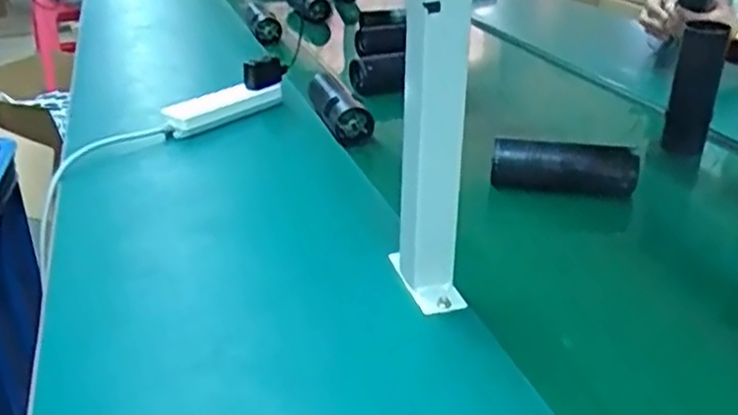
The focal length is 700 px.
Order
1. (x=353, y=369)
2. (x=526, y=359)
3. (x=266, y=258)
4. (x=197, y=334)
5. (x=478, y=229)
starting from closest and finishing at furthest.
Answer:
(x=353, y=369), (x=197, y=334), (x=266, y=258), (x=478, y=229), (x=526, y=359)

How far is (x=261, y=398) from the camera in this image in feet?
1.65

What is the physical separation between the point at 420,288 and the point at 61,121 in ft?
6.47

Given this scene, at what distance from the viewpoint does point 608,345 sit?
96.8cm

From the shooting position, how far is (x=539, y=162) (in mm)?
807

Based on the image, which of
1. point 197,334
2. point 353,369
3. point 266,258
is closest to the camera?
point 353,369

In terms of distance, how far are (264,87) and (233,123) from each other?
91mm

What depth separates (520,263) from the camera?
0.93m

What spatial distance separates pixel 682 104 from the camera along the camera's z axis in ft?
2.95

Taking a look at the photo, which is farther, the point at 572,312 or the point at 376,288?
the point at 572,312

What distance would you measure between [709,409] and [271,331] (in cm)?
68.1

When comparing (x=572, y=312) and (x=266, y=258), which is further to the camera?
(x=572, y=312)

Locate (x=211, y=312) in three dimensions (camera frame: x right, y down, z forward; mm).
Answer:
(-132, 88, 586)

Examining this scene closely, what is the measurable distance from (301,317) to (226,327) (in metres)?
0.06

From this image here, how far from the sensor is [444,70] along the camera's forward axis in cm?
51.5

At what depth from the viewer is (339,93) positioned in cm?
93.4

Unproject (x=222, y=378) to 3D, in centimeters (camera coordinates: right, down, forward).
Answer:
(-11.1, 12.9, 52.8)

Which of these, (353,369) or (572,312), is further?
(572,312)

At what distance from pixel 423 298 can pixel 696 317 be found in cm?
50.0

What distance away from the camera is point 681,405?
3.129 ft

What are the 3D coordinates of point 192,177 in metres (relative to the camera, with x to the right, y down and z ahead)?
(-0.209, -0.035, 0.828)

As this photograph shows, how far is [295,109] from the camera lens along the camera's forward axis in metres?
1.04

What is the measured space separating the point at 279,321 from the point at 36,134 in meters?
1.73
